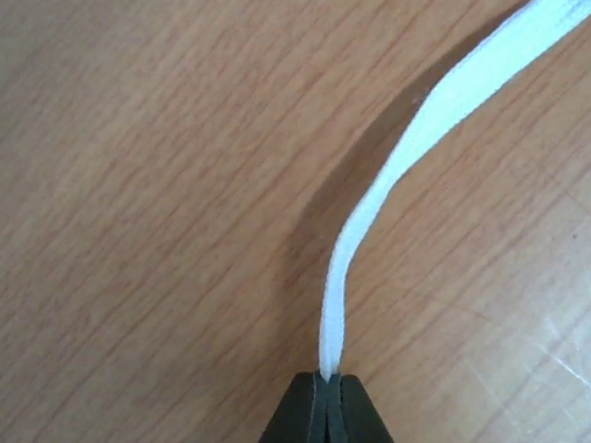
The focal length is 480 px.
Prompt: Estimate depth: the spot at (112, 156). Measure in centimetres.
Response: 9.7

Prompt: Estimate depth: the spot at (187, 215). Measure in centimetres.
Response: 9.7

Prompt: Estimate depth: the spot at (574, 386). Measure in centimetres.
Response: 9.4

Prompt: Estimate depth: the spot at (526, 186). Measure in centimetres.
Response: 9.2

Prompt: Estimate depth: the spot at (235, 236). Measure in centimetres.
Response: 9.7

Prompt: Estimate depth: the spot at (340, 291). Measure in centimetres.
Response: 9.5

